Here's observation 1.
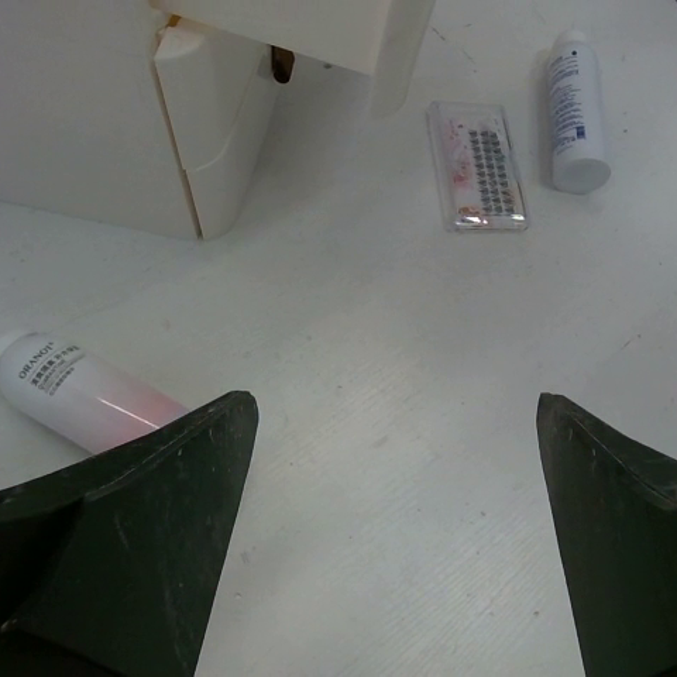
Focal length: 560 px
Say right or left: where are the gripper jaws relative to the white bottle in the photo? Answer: right
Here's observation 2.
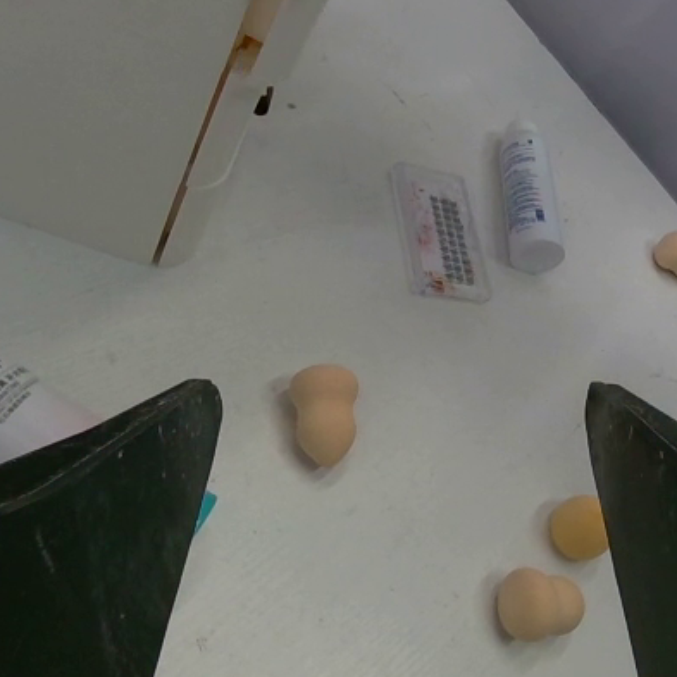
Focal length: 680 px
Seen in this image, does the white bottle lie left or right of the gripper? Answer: right
